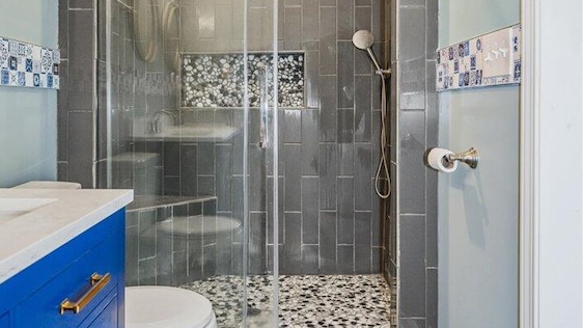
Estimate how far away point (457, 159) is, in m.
1.74
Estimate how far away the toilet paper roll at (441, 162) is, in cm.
183.5
